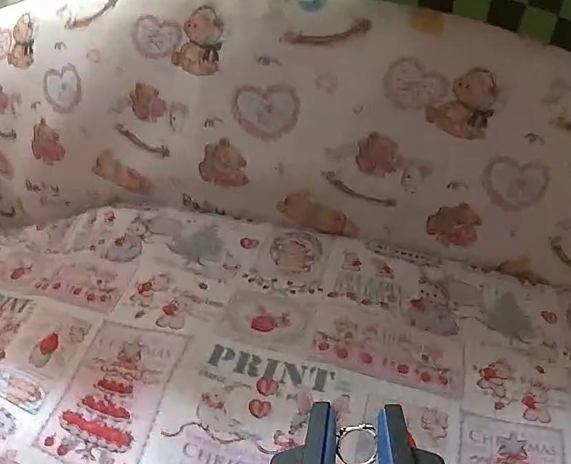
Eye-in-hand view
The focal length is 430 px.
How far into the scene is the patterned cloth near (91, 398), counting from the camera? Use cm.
16.3 cm.
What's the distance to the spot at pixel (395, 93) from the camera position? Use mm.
186 mm.
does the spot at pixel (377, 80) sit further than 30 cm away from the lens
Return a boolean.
False
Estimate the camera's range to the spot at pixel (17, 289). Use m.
0.225 m.
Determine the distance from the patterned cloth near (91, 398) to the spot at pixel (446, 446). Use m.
0.153 m.
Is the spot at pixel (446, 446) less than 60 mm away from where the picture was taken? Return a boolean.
False
